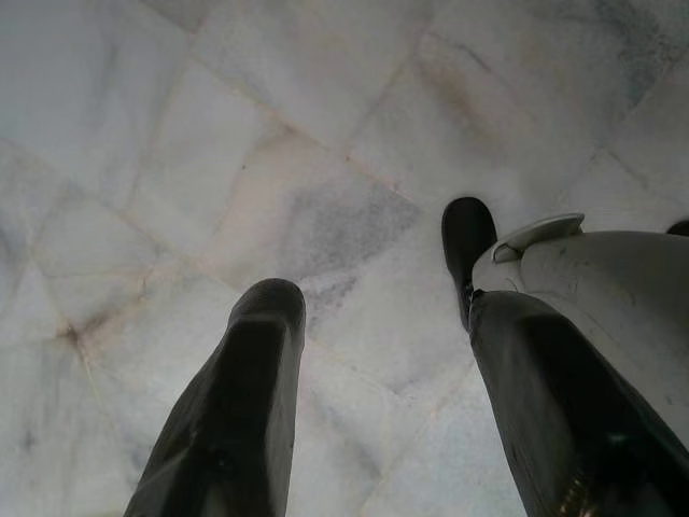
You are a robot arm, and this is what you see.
At what distance from the camera does point (339, 196) appear, in inches? Answer: About 24.9 in.
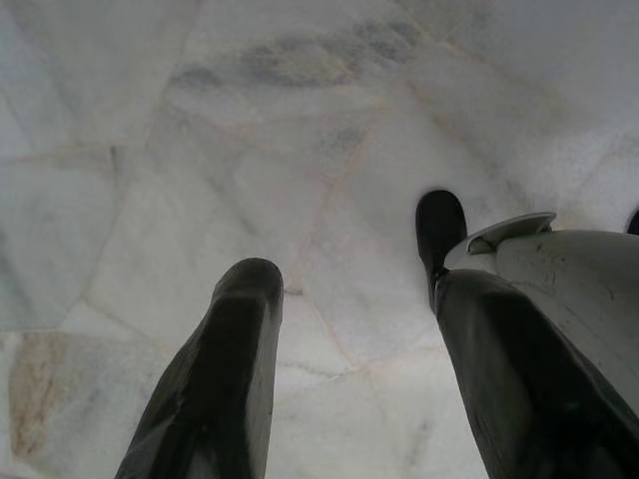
At what distance from the camera does point (118, 366) appear, in inches? Answer: About 28.9 in.
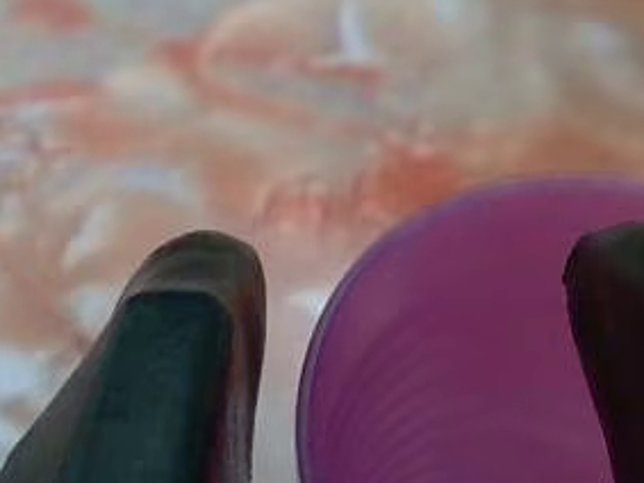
At what distance from the camera does point (51, 165) appear, in inches? Answer: About 9.1 in.
